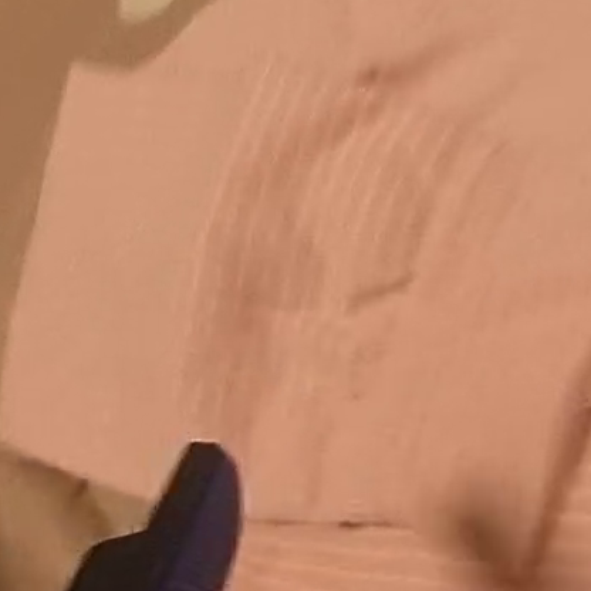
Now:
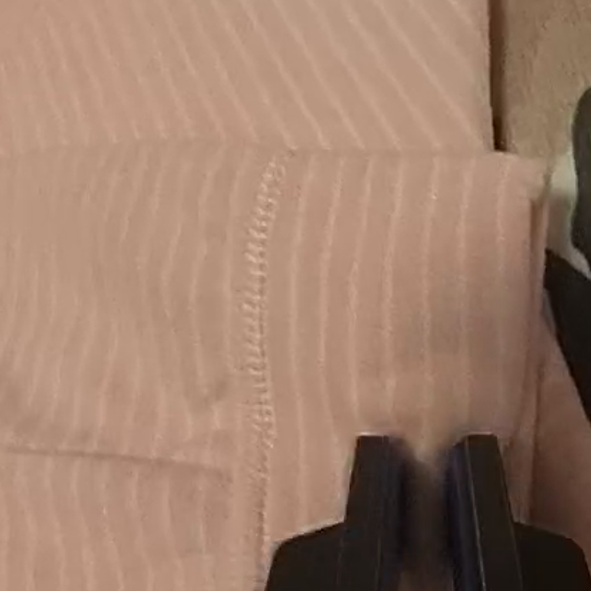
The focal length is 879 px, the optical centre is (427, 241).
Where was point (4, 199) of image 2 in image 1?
out of view
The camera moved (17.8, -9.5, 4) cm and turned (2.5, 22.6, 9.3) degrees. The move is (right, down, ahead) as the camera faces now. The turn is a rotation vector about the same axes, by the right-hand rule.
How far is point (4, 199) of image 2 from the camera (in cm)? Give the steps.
Same point in image 1: out of view, so can't triangulate
Estimated depth ≈ 17.3 cm
